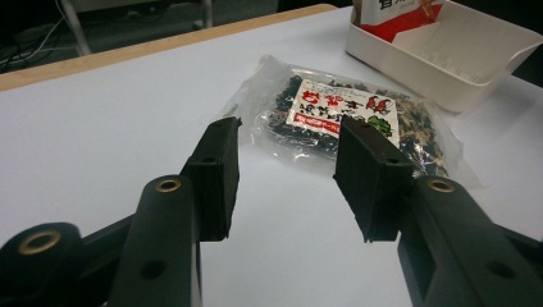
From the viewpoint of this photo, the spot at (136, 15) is 191.9 cm away.
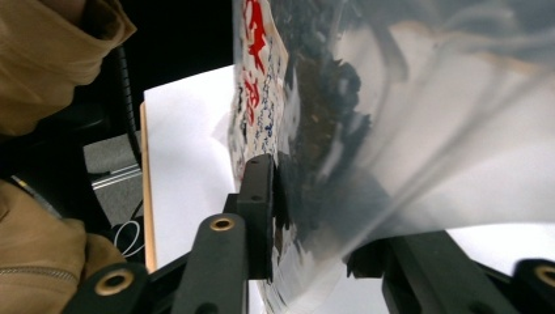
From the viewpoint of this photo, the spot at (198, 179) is 32.6 cm away.
